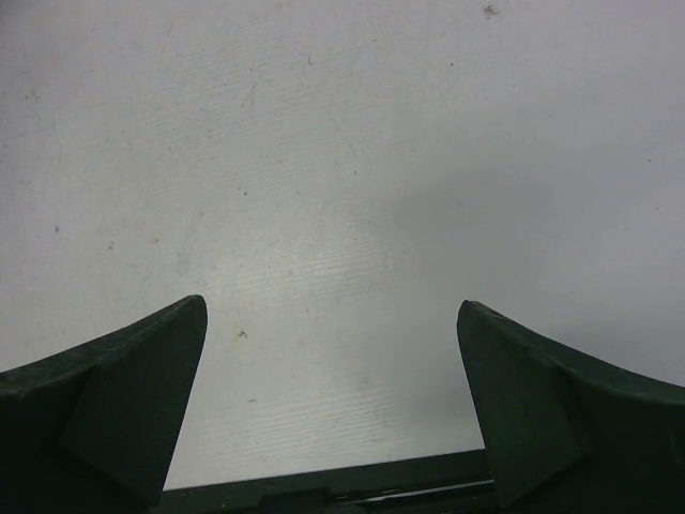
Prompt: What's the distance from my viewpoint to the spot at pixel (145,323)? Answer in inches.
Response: 4.5 in.

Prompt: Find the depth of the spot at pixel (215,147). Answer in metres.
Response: 0.340 m.

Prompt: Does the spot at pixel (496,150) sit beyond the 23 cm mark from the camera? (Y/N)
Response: Y.

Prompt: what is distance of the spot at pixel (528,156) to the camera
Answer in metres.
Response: 0.304 m.

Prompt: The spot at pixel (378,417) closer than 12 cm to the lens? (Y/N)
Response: N.

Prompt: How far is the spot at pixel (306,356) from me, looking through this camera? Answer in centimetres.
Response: 31.2 cm.

